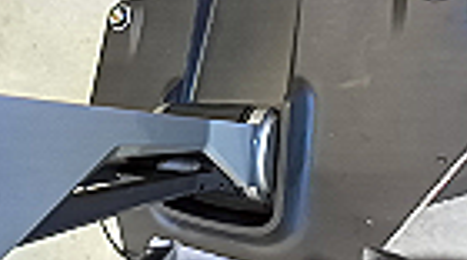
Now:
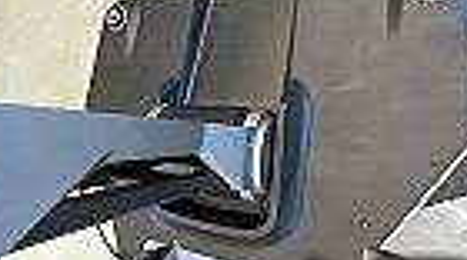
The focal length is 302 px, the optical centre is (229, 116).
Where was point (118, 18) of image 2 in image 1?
[121, 18]
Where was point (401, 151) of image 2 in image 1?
[407, 148]
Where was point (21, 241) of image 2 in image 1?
[28, 233]
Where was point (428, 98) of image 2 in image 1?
[434, 94]
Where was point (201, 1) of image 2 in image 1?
[205, 0]
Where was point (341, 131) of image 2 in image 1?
[346, 128]
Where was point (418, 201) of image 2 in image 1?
[424, 198]
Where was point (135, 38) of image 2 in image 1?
[138, 38]
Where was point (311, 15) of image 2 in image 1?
[315, 12]
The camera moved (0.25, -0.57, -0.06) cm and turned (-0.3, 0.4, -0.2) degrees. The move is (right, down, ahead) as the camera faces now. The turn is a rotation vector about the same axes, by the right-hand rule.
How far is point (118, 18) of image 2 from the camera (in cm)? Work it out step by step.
Same point in image 1: (121, 18)
Lens distortion: small
Without the rotation = (121, 18) rotated by (0.3, -0.4, 0.2) degrees = (119, 16)
Shift in y = 16 − 18 = -2 px, too small to triangulate
Depth ≈ 59.7 cm
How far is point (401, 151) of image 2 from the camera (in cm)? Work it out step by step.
Same point in image 1: (407, 148)
Lens distortion: small
Without the rotation = (407, 148) rotated by (0.3, -0.4, 0.2) degrees = (404, 147)
Shift in y = 147 − 151 = -4 px, too small to triangulate
Depth ≈ 36.0 cm
